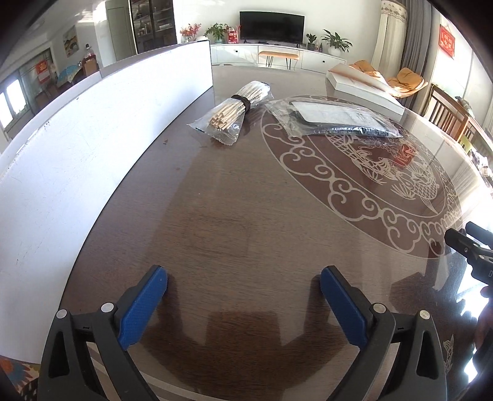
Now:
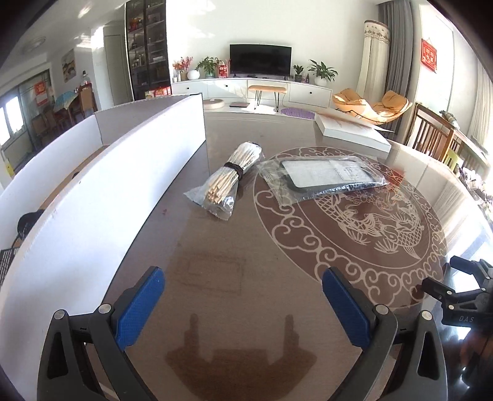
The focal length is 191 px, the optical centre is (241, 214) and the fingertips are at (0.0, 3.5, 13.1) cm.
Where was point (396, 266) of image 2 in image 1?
[414, 213]
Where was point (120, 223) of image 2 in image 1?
[116, 148]
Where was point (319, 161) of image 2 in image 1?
[330, 105]
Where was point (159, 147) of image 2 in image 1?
[163, 80]
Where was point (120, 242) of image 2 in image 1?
[115, 169]
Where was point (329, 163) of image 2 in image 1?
[341, 108]
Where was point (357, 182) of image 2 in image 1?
[370, 127]
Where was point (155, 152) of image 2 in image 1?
[158, 84]
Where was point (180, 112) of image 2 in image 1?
[186, 52]
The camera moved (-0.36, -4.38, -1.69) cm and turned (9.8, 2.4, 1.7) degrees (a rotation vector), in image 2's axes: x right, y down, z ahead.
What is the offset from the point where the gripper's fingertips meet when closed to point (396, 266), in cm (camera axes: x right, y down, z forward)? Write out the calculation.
In image 1: (414, 213)
Lens distortion: too large to triangulate
Depth ≈ 16.6 cm
Right of the camera ≈ 18.5 cm
Down from the camera ≈ 6.2 cm
Offset = (right, down, depth) - fingertips = (18.5, 6.2, 16.6) - (0.0, 3.5, 13.1) = (18.5, 2.7, 3.5) cm
Would the fingertips close on that exact spot? no
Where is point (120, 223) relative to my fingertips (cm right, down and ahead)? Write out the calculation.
In image 1: (116, 148)
Lens distortion: too large to triangulate
Depth ≈ 16.9 cm
Right of the camera ≈ -12.6 cm
Down from the camera ≈ 0.9 cm
Offset = (right, down, depth) - fingertips = (-12.6, 0.9, 16.9) - (0.0, 3.5, 13.1) = (-12.6, -2.6, 3.8) cm
Would the fingertips close on that exact spot? no
